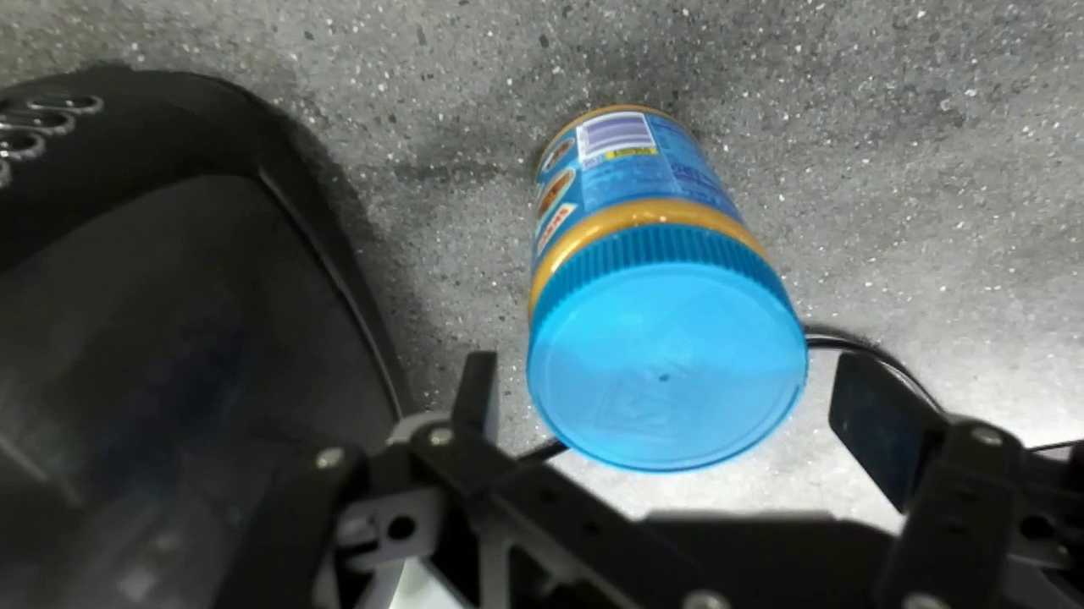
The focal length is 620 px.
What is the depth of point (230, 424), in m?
0.203
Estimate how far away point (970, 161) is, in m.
0.267
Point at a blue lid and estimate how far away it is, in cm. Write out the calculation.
Position in the image: (667, 358)
Edges: (536, 405), (786, 295)
Span in pixels = sqrt((786 - 536)^2 + (405 - 295)^2) = 273 px
Actual span: about 6.9 cm
Depth = focal length * actual span / span in pixels = 620 * 6.9 / 273 = 15.7 cm
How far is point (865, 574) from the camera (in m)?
0.084
